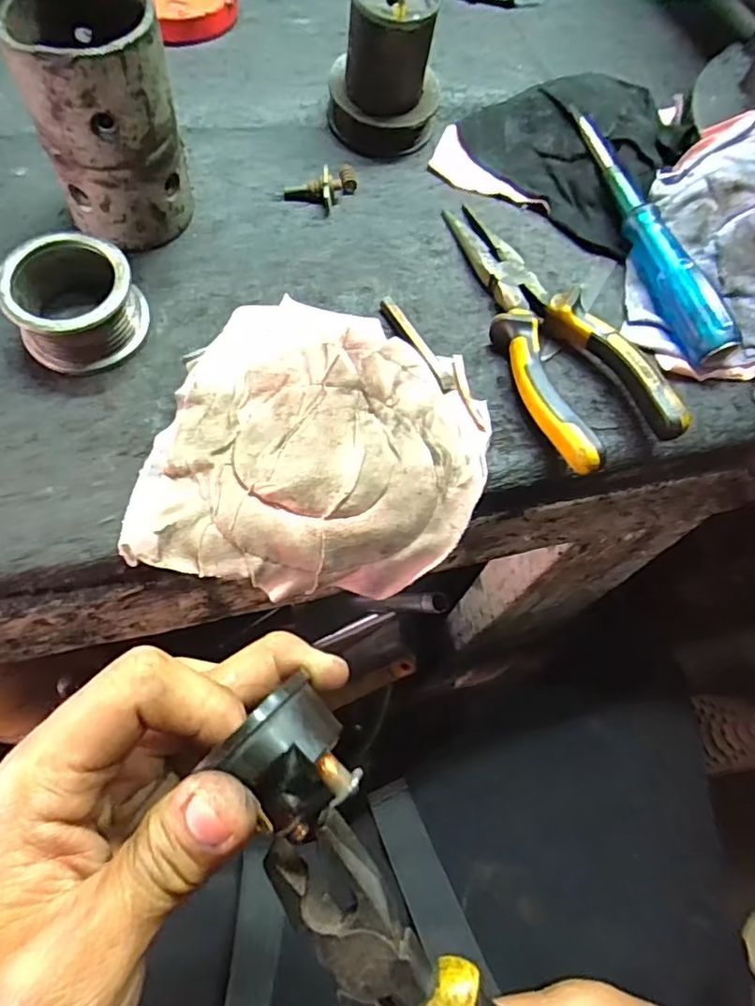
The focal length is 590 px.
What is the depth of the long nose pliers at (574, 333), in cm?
32.2
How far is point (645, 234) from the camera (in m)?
0.345
